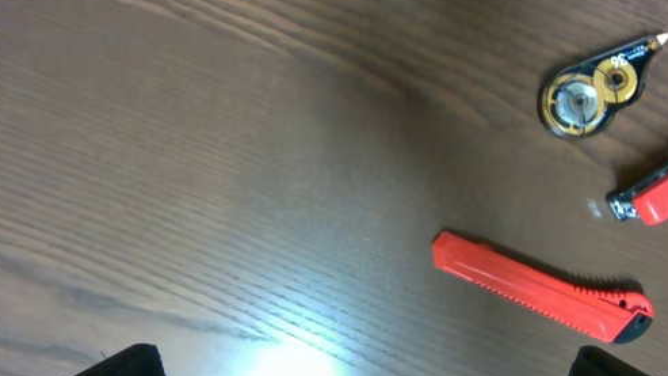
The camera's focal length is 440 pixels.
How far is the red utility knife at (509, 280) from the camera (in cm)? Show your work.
True size: about 14.5 cm
Endpoints: (434, 257), (648, 325)
Apparent size = sqrt((648 - 434)^2 + (325 - 257)^2) = 225 px
Distance = focal length * true size / apparent size = 440 * 14.5 / 225 = 28.4 cm
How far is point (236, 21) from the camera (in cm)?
29.1
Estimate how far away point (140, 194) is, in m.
0.29
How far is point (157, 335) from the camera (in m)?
0.29
